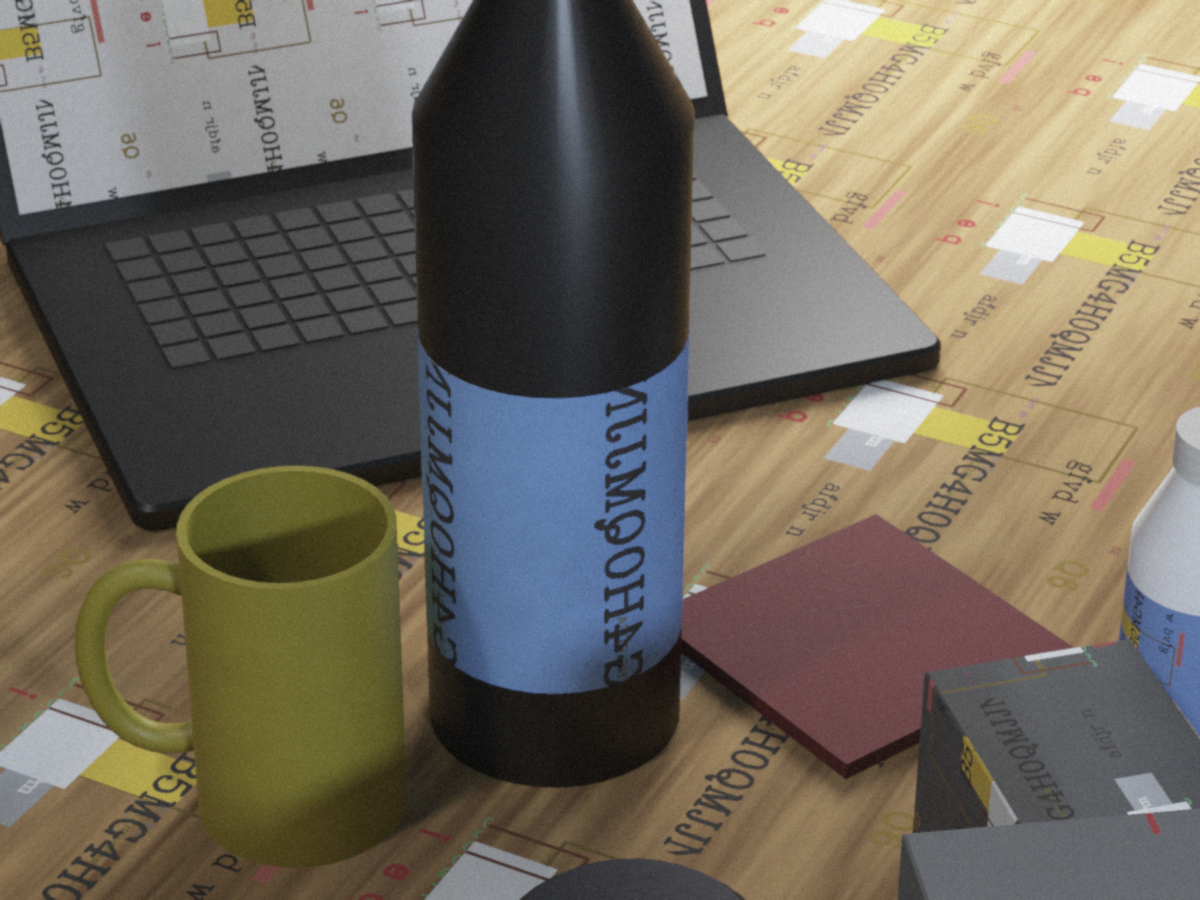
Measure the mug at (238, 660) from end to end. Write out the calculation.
Actual size ≈ 12.6 cm
Opposite edges: (232, 476), (245, 858)
Size in the image = √((245 - 232)² + (858 - 476)²) = 382 px
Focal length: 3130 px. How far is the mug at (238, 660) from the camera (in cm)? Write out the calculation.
Distance = focal length · actual size / size in the image = 3130 · 12.6 / 382 = 103.2 cm
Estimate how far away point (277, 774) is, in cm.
100.4
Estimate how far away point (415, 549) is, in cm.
118.0
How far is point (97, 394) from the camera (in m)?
1.25
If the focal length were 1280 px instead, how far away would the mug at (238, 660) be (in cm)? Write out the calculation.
Distance = focal length · actual size / size in the image = 1280 · 12.6 / 382 = 42.2 cm
